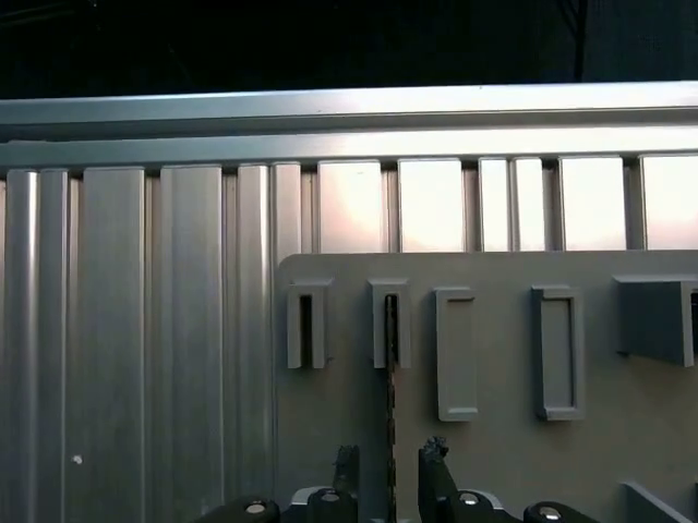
the slotted grey bracket block at column 456, row 369 - width	2 centimeters
the slotted grey bracket block at column 456, row 369 length	6 centimeters
